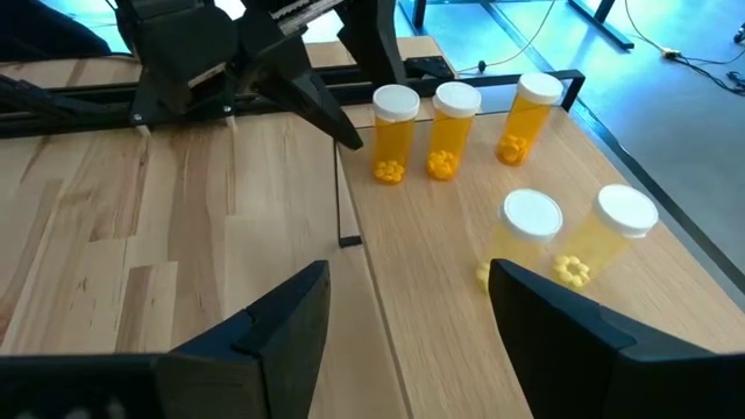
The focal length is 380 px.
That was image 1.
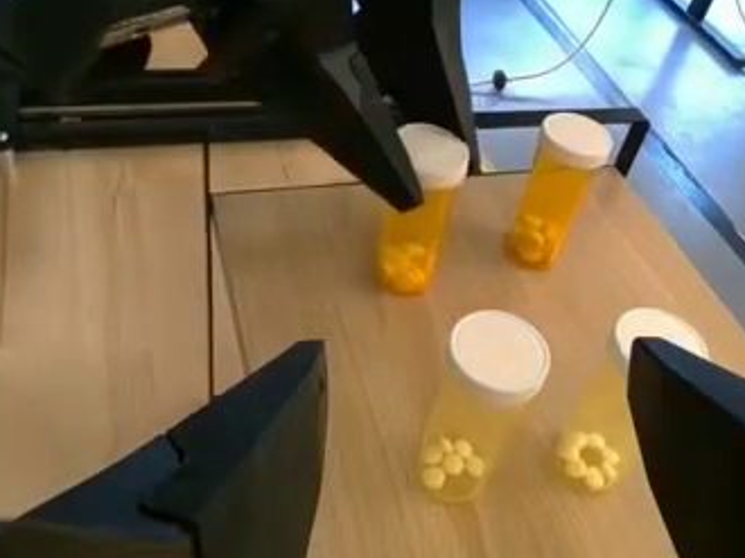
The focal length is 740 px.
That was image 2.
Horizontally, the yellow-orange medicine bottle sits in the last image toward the right.
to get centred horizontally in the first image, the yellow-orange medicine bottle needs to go left.
